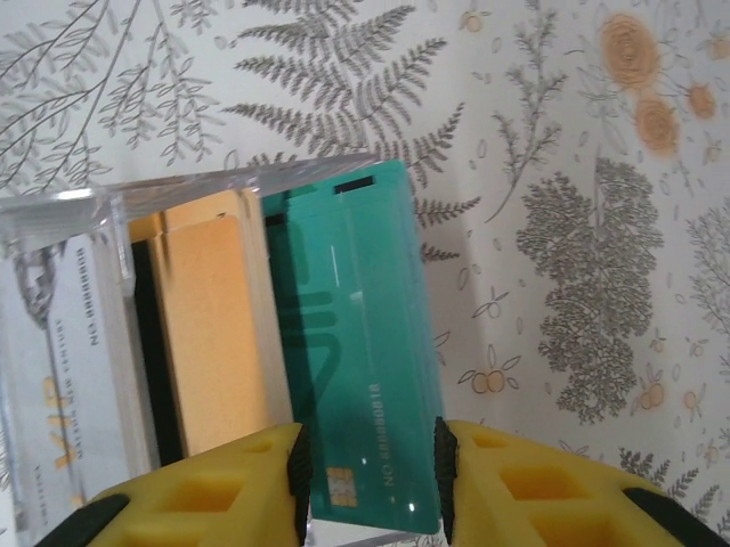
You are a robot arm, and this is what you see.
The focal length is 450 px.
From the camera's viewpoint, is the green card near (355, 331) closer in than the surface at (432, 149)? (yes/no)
Yes
